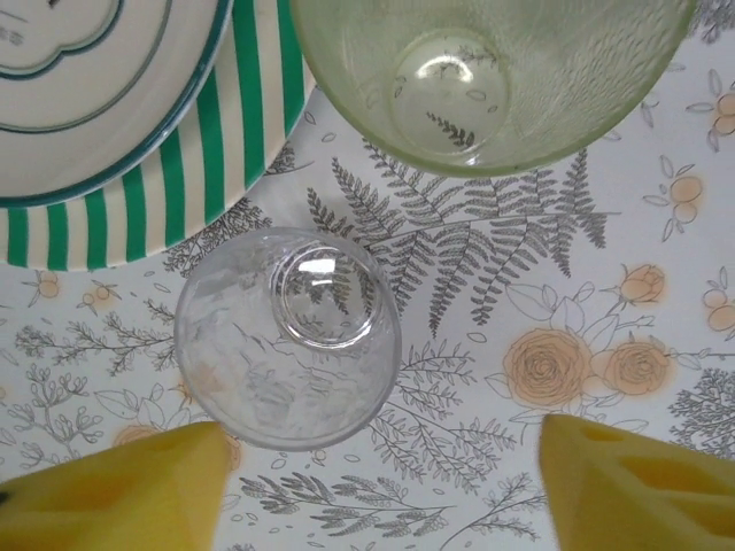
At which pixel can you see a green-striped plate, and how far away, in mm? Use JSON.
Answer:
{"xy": [172, 161], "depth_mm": 195}

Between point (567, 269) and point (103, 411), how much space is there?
25.1 cm

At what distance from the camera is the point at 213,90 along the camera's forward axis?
0.621ft

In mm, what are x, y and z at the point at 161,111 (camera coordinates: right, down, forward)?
(-82, -64, 172)

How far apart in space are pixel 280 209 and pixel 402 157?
0.421 feet

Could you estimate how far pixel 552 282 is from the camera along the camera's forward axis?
0.205 metres

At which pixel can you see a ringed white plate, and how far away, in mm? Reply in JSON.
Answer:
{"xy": [69, 92], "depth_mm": 188}

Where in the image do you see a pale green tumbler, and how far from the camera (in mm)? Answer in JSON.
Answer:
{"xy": [494, 69], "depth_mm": 193}

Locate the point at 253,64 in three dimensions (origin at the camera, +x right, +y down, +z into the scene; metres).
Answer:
(-0.049, -0.088, 0.186)

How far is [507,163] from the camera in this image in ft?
0.305

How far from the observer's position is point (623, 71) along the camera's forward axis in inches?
3.86

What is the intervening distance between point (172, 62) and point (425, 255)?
0.434 ft

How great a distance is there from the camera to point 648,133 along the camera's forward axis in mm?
191

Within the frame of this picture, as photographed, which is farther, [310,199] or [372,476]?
[372,476]

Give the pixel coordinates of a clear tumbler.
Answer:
[287, 339]

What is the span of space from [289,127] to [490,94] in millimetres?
88

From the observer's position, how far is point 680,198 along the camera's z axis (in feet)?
0.636

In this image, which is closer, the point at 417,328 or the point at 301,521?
the point at 417,328

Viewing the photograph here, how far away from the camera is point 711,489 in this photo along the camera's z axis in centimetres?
6.6

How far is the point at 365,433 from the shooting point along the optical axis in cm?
22.7
